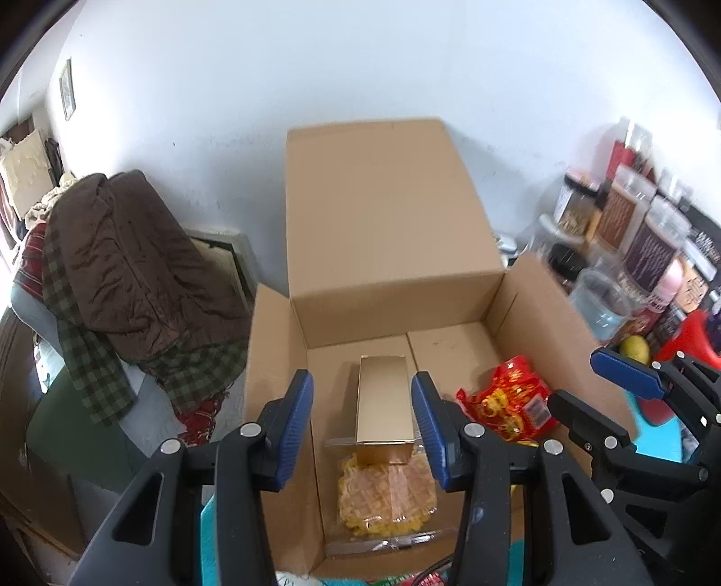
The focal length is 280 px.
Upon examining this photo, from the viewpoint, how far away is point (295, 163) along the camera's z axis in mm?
302

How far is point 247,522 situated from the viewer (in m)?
0.04

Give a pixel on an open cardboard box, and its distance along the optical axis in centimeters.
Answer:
(532, 307), 23.8 centimeters

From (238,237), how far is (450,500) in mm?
750

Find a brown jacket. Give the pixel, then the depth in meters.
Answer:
(131, 266), 0.453 meters

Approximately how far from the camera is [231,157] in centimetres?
52.3

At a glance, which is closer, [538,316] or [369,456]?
[369,456]

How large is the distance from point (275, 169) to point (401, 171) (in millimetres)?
335

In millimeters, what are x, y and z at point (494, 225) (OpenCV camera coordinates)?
(226, -134, 414)

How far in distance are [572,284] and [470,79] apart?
1.011 ft

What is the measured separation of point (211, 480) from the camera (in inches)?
2.36

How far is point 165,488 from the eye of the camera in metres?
0.05

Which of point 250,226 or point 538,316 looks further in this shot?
point 250,226

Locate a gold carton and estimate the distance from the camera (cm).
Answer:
(385, 401), 21.8 cm

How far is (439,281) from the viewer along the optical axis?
0.892 ft

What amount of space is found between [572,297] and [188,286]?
2.534 ft

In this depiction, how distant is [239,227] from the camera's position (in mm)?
682

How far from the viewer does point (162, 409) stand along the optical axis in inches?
20.01

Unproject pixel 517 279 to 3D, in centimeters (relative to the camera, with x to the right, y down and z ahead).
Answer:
(16.7, -2.7, 26.0)

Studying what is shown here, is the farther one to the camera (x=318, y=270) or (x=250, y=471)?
(x=318, y=270)
